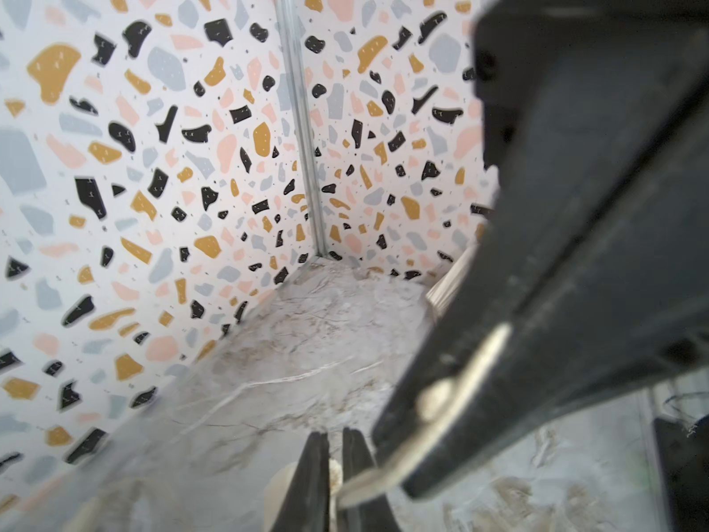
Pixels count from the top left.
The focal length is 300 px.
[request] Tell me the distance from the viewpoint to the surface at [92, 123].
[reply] 39.1 cm.
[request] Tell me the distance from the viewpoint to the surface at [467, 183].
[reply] 64.4 cm.
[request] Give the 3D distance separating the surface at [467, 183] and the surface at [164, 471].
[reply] 72.4 cm.
